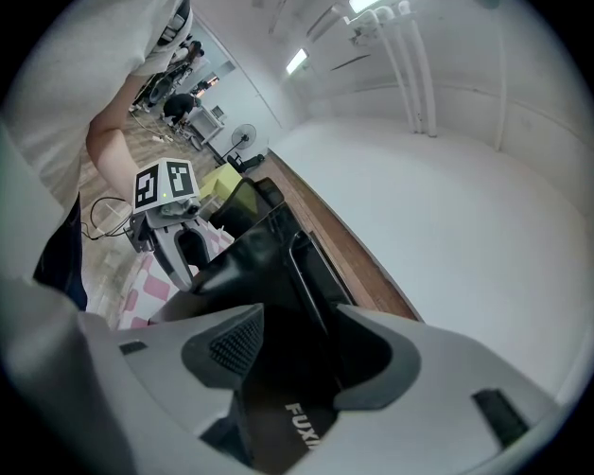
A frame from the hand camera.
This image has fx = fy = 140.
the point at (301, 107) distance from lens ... 11 ft
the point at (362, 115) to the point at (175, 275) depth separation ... 6 ft
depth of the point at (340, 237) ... 4 ft
